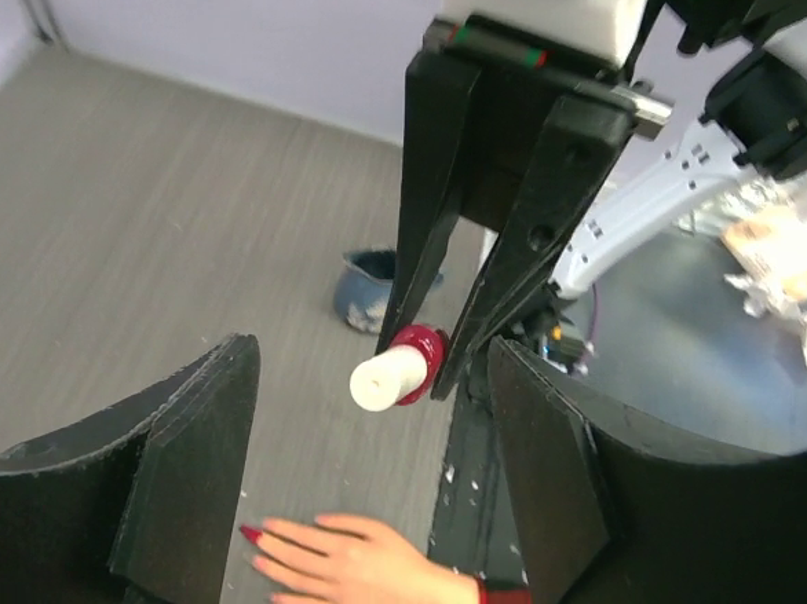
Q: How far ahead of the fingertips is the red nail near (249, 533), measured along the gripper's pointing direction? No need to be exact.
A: 6 centimetres
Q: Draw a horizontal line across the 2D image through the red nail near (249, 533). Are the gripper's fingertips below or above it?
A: above
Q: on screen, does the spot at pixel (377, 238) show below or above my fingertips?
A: above
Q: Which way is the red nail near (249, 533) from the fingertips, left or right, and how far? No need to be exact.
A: left 13 centimetres
